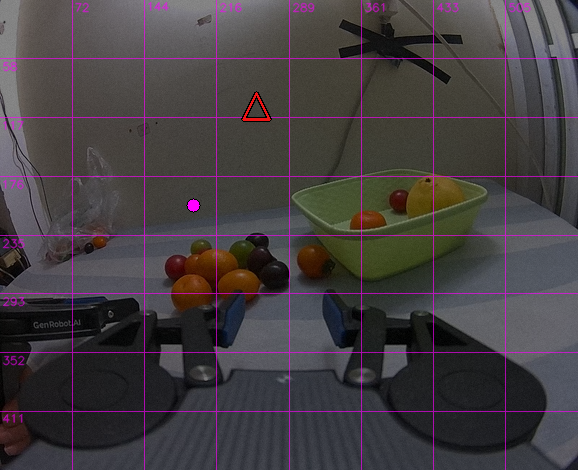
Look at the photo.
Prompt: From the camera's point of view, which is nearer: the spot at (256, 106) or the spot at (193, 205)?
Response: The spot at (256, 106)

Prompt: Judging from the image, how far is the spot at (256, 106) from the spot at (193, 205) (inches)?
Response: 9.5 inches

